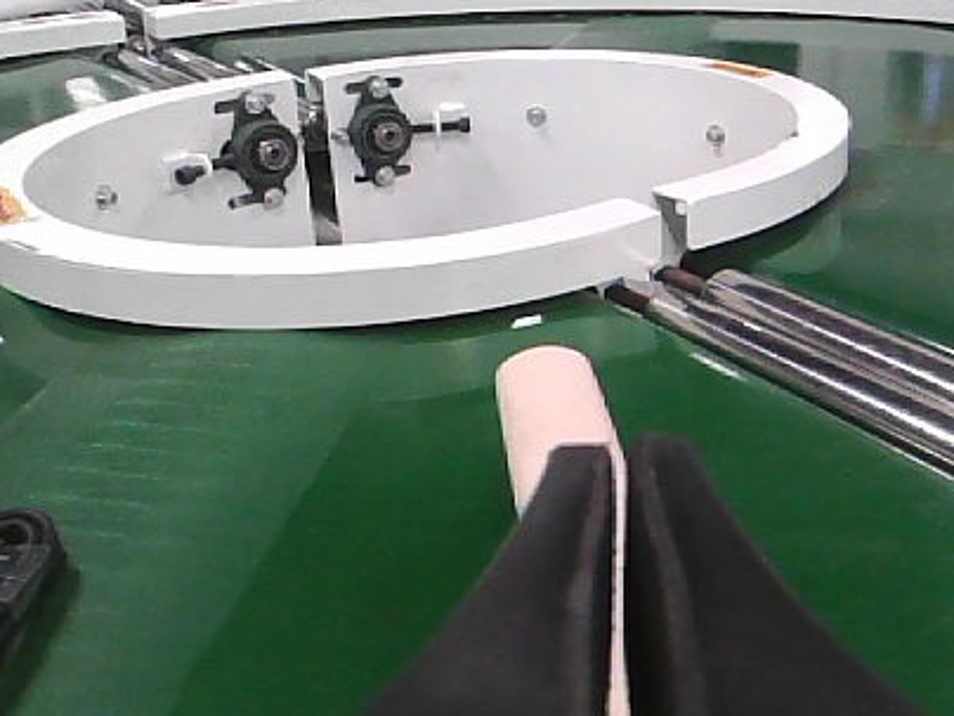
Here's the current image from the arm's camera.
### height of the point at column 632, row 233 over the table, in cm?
Its height is 3.3 centimeters.

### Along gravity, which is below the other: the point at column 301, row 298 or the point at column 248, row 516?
The point at column 248, row 516 is lower.

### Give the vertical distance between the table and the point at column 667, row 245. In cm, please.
Its height is 1.7 centimeters.

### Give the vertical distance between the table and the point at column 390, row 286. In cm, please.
Its height is 2.7 centimeters.

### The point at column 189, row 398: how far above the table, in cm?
Its height is 0.0 centimeters.

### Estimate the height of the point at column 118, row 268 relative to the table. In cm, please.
Its height is 3.7 centimeters.

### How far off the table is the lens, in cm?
It's 25.6 centimeters up.

